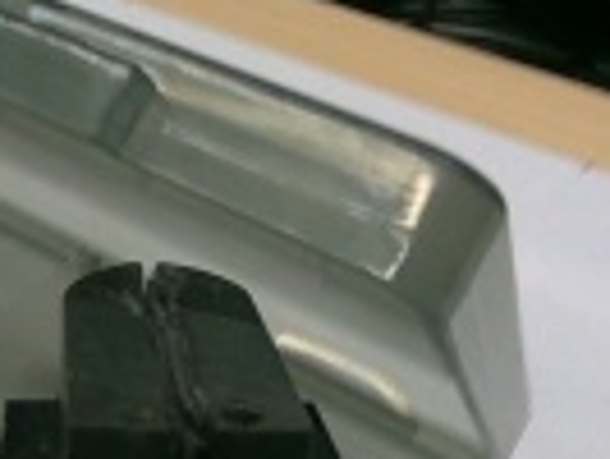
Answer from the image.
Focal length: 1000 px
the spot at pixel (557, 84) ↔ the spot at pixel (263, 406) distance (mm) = 410
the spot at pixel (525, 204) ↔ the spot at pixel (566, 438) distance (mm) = 103
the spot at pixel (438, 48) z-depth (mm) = 484
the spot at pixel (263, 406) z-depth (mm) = 77
